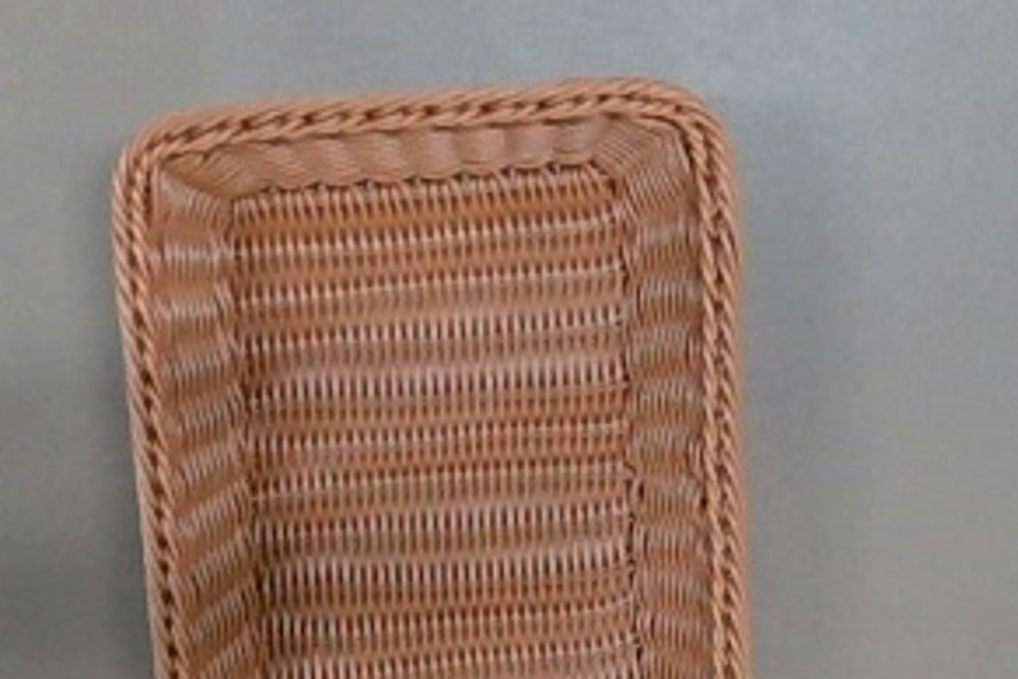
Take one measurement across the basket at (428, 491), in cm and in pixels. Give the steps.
Physical size ≈ 24.0 cm
Edge pixels: (144, 523), (741, 479)
Size in pixels = √((741 - 144)² + (523 - 479)²) = 599 px
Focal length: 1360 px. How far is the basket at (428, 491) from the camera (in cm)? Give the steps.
Distance = focal length · physical size / size in pixels = 1360 · 24.0 / 599 = 54.5 cm
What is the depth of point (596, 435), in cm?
59.0
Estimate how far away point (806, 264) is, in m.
0.586
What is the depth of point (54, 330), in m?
0.588
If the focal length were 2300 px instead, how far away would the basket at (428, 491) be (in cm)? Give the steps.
Distance = focal length · physical size / size in pixels = 2300 · 24.0 / 599 = 92.2 cm
